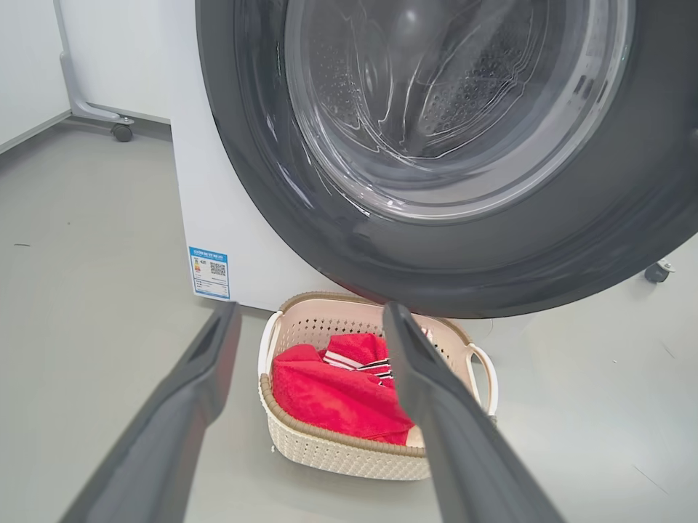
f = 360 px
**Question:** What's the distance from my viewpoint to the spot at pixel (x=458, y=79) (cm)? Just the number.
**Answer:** 42.6

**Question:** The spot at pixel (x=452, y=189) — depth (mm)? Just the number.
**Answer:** 465

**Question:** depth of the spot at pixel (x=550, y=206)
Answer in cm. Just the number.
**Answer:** 40.1

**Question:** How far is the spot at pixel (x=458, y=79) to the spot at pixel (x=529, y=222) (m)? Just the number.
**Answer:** 0.184

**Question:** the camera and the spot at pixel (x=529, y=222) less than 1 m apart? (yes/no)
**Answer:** yes

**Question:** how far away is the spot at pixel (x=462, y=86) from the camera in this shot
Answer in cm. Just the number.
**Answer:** 42.9

